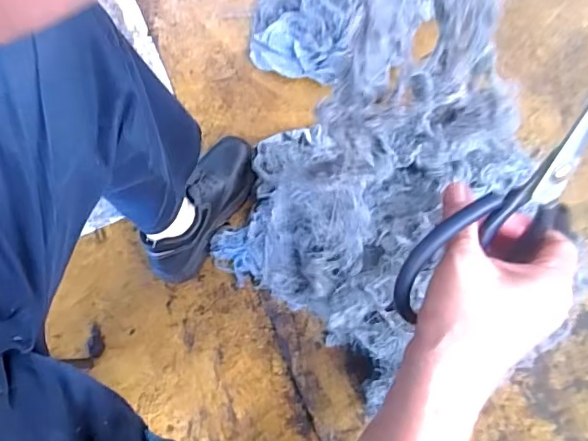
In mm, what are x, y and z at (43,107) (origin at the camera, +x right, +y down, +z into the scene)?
(-212, -95, 439)

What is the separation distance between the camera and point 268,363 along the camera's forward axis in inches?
30.65

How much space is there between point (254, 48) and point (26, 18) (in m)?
0.735

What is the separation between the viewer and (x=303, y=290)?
0.782 m

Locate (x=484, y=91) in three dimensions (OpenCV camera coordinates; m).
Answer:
(0.172, -0.116, 0.461)

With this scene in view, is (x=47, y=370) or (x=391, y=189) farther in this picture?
(x=391, y=189)

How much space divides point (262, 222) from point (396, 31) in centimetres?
49.8

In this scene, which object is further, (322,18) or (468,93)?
(322,18)

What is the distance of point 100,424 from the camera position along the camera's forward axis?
14.90 inches

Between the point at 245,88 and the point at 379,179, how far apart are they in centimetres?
34.2

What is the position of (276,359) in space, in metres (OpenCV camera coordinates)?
(-0.027, 0.214, 0.779)

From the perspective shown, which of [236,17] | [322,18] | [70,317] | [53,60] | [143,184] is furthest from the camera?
[236,17]

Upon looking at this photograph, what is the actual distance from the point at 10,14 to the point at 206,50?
29.70 inches

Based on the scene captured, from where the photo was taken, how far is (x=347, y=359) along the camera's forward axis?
30.13 inches

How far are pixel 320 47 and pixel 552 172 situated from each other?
0.737m

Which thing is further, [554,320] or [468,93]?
[468,93]

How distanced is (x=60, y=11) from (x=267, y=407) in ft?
2.013

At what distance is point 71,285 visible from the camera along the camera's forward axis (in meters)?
0.862

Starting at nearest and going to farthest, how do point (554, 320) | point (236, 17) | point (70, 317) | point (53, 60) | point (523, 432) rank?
1. point (554, 320)
2. point (53, 60)
3. point (523, 432)
4. point (70, 317)
5. point (236, 17)

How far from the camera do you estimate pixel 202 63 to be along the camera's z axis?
0.995m

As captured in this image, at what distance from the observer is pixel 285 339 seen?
78.6 cm

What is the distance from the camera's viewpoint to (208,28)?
1023 mm

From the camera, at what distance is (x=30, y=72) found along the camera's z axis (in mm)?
425
